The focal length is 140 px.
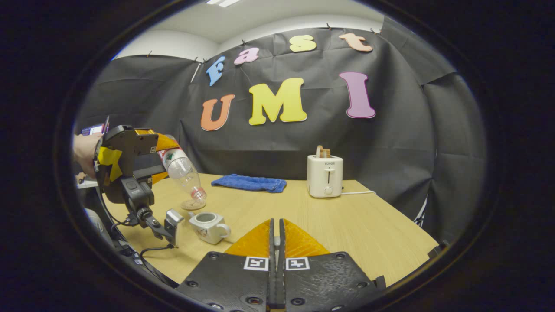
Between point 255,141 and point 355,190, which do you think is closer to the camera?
point 355,190

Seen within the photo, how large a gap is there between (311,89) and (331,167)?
0.50 m

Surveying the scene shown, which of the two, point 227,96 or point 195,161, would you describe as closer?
point 227,96

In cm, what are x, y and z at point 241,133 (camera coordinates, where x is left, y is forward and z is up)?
(23.1, 81.2, 18.3)

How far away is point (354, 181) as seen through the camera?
0.65 metres

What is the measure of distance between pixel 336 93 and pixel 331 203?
0.58 metres

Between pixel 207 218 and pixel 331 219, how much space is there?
309 millimetres

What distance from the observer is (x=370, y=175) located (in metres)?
0.60

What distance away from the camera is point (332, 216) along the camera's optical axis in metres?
0.34

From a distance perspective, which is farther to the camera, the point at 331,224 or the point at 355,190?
the point at 355,190

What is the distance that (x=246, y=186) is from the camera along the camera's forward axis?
0.61m

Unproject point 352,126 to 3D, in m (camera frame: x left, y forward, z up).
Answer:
(-0.358, 0.590, 0.182)

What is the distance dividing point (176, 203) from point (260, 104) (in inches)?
28.84

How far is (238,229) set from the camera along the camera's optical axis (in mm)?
288

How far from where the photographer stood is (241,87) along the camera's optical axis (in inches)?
31.85

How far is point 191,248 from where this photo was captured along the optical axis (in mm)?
178

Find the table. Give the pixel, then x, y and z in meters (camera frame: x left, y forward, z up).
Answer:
(346, 225), at (-0.171, 0.282, -0.187)

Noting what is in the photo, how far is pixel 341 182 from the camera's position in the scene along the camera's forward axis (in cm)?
47.2
